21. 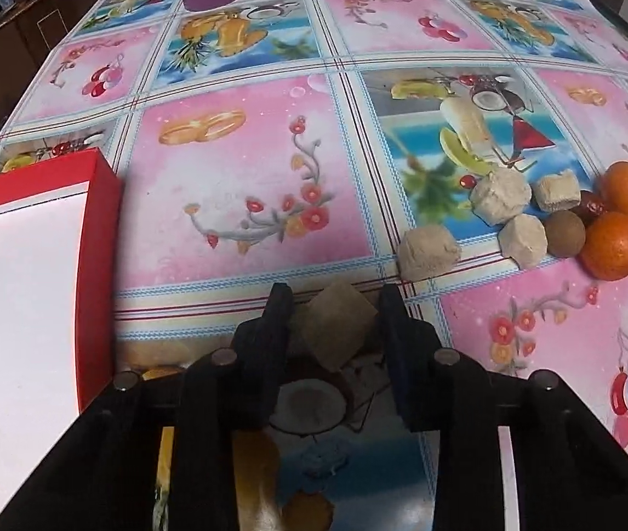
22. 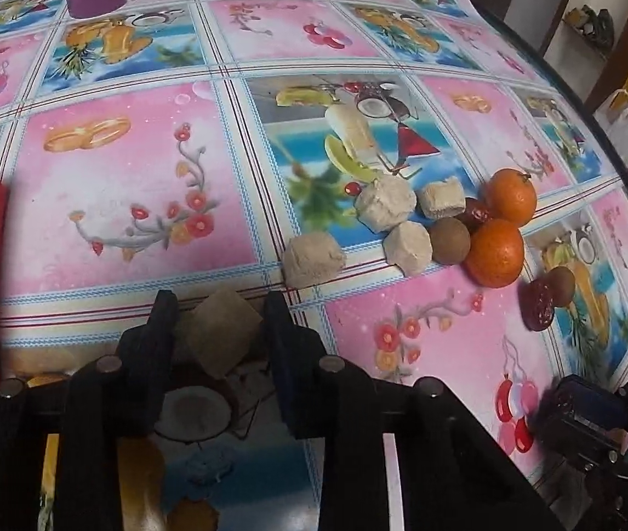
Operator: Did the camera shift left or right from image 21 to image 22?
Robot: right
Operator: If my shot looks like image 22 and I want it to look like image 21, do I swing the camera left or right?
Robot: left
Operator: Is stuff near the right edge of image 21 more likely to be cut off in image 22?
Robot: no
